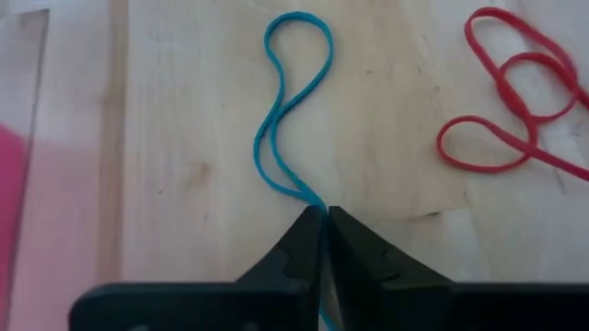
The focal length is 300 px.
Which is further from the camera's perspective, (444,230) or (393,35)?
(393,35)

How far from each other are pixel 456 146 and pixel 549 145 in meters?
0.030

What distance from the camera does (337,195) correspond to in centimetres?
10.1

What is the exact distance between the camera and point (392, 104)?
109mm

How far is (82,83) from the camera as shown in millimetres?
120

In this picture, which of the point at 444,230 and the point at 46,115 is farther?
the point at 46,115

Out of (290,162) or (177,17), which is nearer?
(290,162)

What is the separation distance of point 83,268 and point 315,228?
81 millimetres

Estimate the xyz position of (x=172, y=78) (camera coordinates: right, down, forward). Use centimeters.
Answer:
(-5.0, -3.6, 11.8)

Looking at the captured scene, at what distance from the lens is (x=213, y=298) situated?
0.115ft

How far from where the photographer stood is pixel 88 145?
11.2cm

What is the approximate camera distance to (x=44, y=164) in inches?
4.39

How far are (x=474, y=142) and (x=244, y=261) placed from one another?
88 millimetres

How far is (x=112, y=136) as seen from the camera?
0.112 m

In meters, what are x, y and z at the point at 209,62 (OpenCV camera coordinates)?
(-0.035, -0.042, 0.119)

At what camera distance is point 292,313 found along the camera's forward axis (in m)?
0.036

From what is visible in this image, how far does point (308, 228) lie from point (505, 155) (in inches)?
2.82

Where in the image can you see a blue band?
[293, 101]
